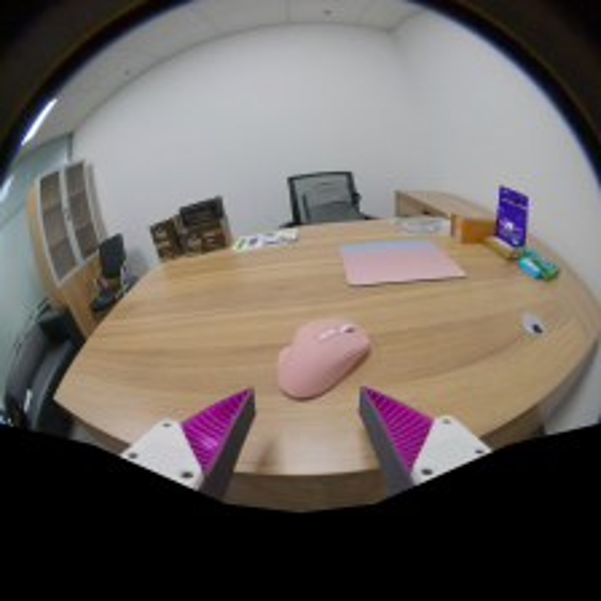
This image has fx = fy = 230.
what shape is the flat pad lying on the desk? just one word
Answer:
rectangle
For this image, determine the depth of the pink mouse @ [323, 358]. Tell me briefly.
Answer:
Somewhere near 0.244 m.
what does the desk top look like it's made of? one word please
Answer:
wood
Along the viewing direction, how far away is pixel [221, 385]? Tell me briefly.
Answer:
Around 0.268 m.
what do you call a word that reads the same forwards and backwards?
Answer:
a palindrome
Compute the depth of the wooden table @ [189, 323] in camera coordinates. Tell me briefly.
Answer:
Somewhere near 0.391 m.
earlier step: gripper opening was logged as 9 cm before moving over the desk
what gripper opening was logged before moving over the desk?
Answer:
it was logged as 9 cm.
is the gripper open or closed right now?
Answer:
the gripper is open.
